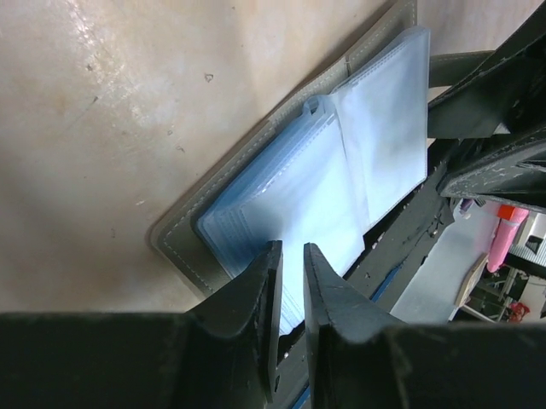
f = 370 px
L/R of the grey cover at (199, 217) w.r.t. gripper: Left.
